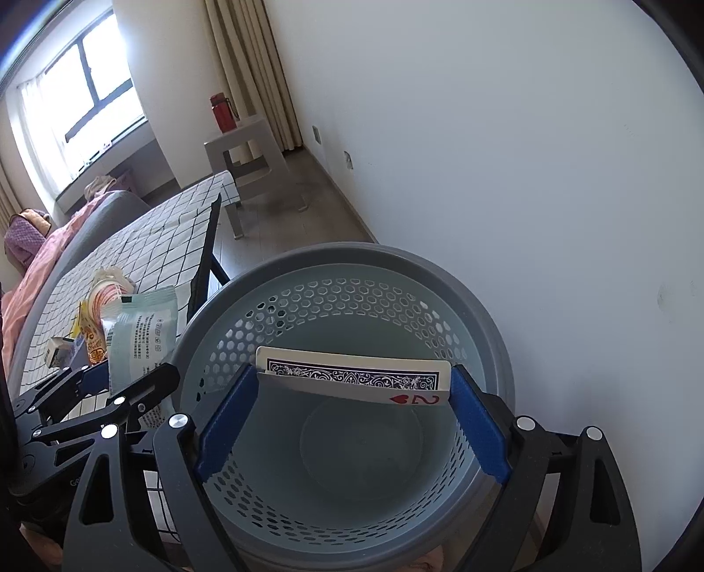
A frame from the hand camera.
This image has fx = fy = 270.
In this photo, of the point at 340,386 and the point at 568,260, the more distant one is the point at 568,260.
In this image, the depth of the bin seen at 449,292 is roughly 192mm.
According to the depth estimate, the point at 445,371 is 105mm from the camera.
